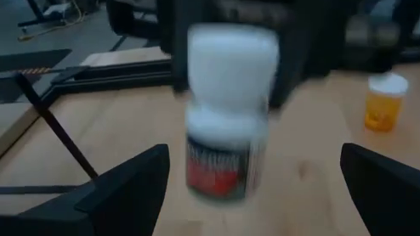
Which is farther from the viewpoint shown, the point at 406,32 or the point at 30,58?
the point at 30,58

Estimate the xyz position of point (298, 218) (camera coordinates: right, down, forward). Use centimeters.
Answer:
(9.4, 10.6, 28.7)

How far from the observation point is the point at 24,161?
452mm

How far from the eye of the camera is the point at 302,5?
0.420 feet

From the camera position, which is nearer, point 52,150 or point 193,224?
point 193,224

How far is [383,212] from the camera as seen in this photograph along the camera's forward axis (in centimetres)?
7.9

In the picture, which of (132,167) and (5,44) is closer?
(132,167)

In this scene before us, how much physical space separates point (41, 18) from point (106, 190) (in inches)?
180.28

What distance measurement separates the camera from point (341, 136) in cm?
35.9

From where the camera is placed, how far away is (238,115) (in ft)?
0.338

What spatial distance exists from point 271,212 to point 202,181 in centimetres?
21.7

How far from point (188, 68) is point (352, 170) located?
0.072 meters

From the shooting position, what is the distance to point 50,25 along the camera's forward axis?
12.552 feet

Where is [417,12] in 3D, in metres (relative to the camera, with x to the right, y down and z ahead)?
(0.111, -0.057, 0.137)

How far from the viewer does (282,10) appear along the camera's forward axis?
15.5 cm

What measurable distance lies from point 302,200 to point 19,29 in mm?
4757

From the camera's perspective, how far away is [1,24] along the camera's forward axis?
422.3 centimetres
